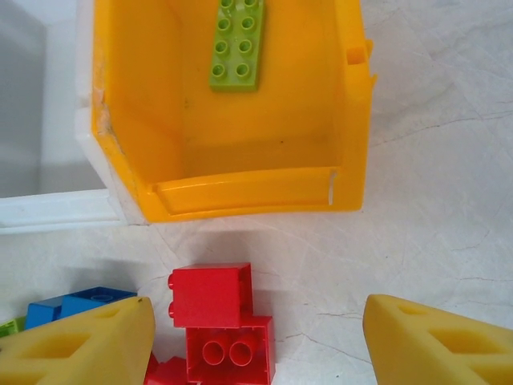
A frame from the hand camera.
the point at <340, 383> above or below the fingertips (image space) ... Below
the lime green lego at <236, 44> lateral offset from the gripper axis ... Left by 13 millimetres
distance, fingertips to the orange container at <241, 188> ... 81 millimetres
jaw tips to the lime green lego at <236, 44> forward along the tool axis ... 159 millimetres
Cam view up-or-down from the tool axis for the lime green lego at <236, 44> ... Up
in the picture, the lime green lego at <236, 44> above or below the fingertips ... Above
